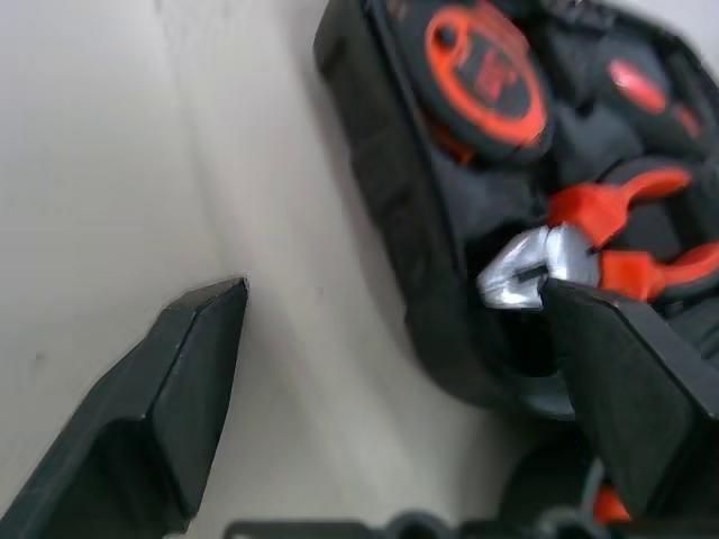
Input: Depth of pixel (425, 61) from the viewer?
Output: 110 mm.
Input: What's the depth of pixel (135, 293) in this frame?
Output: 91 mm.
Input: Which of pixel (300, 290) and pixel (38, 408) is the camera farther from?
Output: Pixel (300, 290).
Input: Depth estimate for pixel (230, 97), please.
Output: 116 mm.
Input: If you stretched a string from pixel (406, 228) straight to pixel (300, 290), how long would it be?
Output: 30 mm.
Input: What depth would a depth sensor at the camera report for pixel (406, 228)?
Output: 109 mm.
